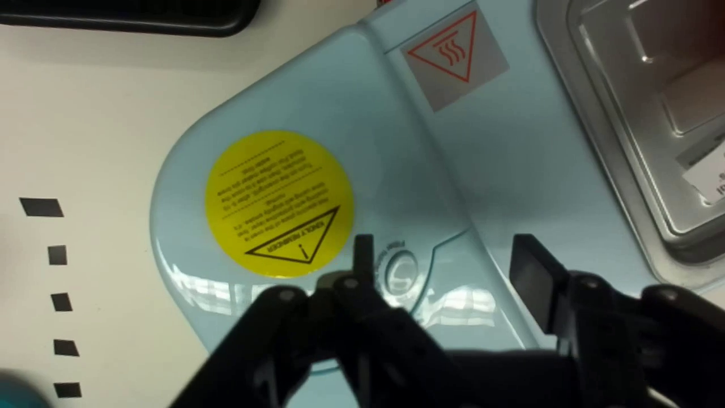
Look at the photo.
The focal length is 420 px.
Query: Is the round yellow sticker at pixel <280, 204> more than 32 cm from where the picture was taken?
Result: no
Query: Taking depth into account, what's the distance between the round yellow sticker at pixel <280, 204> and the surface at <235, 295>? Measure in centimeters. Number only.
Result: 4.8
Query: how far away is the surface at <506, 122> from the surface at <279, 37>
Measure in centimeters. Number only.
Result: 25.1
